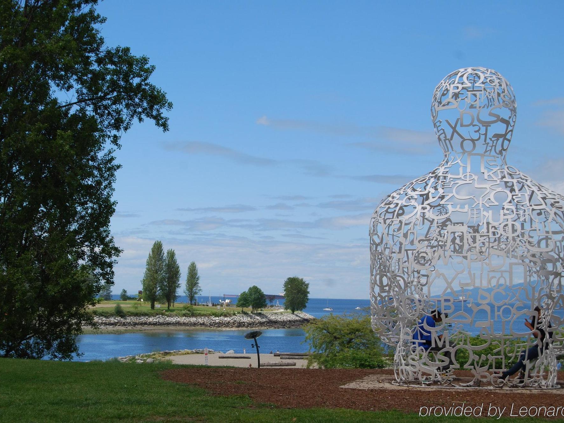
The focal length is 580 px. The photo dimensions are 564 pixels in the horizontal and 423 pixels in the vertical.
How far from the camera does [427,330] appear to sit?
10547 millimetres

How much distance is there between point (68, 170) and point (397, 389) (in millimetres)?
11129

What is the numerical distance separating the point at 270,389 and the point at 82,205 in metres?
10.1

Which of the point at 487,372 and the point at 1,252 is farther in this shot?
the point at 1,252

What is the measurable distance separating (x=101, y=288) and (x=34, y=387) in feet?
27.6

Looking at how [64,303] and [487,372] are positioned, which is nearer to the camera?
[487,372]

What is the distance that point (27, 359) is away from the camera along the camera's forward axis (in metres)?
14.5

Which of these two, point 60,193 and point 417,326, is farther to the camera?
point 60,193

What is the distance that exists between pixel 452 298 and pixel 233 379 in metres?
4.44

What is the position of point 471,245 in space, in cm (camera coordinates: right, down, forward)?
(326, 59, 1010)

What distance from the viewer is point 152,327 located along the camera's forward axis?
7304 cm

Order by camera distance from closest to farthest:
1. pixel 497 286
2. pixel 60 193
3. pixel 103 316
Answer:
pixel 497 286, pixel 60 193, pixel 103 316

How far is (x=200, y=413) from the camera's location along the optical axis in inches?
309

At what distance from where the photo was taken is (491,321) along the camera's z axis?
392 inches

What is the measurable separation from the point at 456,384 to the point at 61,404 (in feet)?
22.3

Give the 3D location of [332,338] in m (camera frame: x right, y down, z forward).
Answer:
(1.49, 3.76, 17.36)

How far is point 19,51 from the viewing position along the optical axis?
15.6 metres

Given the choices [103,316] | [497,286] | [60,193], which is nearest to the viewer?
[497,286]

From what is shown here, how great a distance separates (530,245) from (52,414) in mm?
7941

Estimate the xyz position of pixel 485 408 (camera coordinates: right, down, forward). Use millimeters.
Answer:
(2896, 2812, 8356)

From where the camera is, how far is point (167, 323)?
249ft

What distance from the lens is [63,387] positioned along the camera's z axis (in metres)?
9.89

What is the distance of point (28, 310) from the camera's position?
16.2 meters
